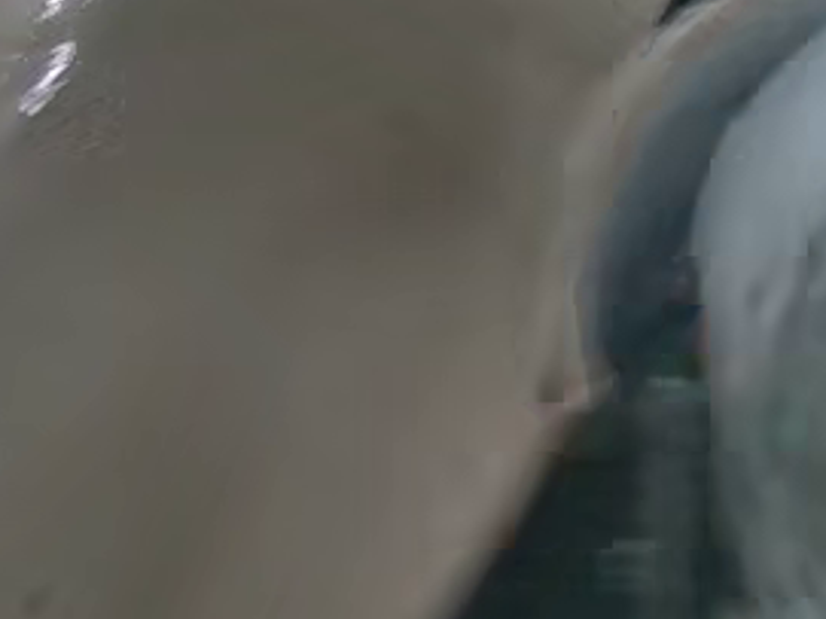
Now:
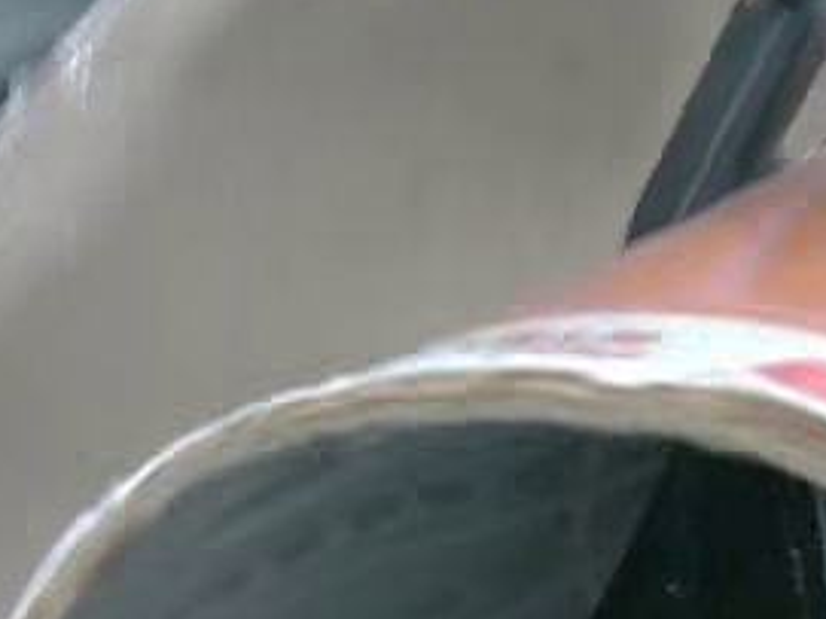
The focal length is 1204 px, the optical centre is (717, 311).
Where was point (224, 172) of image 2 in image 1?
[79, 120]
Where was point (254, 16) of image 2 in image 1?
out of view
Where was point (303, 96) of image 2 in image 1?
[152, 61]
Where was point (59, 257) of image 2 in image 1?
out of view
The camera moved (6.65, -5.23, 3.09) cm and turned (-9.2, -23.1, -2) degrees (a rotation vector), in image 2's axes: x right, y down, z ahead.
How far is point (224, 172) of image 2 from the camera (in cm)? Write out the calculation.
In image 1: (79, 120)
Lens distortion: small
With the camera's turn undone = (79, 120) rotated by (9.2, 23.1, 2) degrees = (613, -66)
Disparity in x = 613 - 224 = 389 px
Pixels from centre = 613 - 717 = -104 px
Depth = (focal length * move right - pixels from centre * move ahead) / disparity = (1204 * 6.65 - (-104) * 3.09) / 389 = (8006.6 - (-321.36)) / 389 = 8327.96 / 389 = 21.4 cm
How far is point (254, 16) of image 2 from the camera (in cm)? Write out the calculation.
In image 1: out of view, so can't triangulate
Estimated depth ~ 22.8 cm
